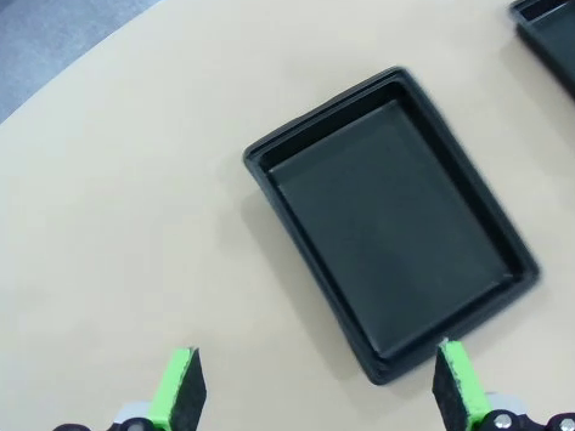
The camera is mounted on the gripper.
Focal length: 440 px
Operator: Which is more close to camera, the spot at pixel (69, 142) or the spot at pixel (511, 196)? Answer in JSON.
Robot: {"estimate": "spot at pixel (511, 196)"}
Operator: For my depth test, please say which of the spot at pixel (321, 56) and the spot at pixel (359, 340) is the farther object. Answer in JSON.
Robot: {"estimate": "spot at pixel (321, 56)"}
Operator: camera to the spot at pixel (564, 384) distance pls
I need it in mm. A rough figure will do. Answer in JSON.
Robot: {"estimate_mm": 272}
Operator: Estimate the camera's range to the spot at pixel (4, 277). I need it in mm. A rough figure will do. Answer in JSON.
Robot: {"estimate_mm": 354}
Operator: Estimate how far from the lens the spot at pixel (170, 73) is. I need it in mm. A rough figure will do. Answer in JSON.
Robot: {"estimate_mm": 365}
